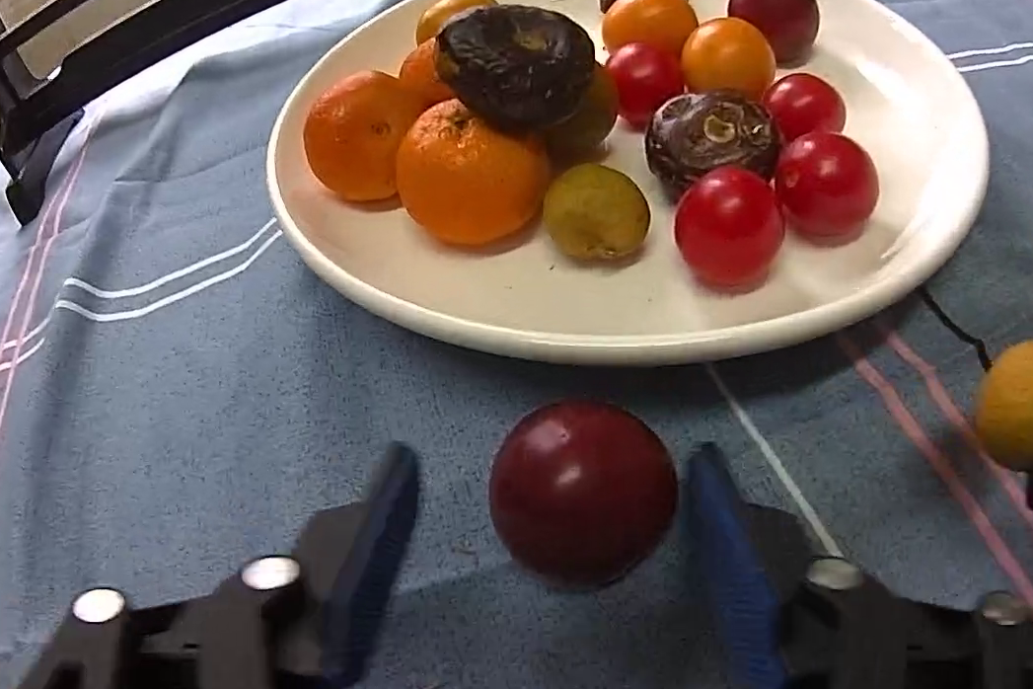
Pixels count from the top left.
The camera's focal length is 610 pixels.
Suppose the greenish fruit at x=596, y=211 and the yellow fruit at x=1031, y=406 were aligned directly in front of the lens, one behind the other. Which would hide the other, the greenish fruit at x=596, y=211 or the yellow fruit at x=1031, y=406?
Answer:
the yellow fruit
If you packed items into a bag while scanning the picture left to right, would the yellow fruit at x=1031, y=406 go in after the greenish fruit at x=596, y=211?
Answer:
yes
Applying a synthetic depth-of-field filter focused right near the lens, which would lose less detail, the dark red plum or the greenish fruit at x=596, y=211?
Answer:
the dark red plum
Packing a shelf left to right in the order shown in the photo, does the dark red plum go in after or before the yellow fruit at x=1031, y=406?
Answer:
before
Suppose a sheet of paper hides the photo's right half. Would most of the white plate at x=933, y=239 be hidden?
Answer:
yes
